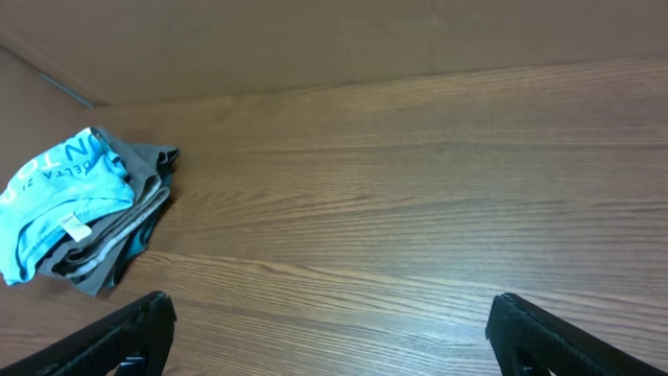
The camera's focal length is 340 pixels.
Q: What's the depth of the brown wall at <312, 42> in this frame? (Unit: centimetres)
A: 59.8 centimetres
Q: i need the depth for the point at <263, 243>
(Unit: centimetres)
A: 54.0 centimetres
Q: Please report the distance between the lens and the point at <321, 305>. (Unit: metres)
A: 0.463 metres
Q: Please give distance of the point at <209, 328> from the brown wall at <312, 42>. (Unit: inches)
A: 19.6 inches
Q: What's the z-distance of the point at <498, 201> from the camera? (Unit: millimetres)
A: 466 millimetres
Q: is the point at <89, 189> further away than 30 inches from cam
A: no
